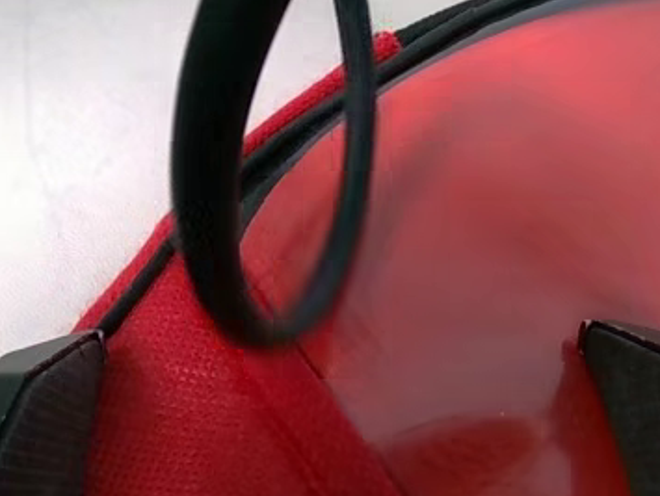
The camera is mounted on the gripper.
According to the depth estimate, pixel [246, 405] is 9.7 cm from the camera.
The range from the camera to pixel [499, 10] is 14.2 cm.
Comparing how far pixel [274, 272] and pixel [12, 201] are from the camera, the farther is pixel [12, 201].
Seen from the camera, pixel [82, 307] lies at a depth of 11.7 cm.
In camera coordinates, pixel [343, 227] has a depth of 11.1 cm.
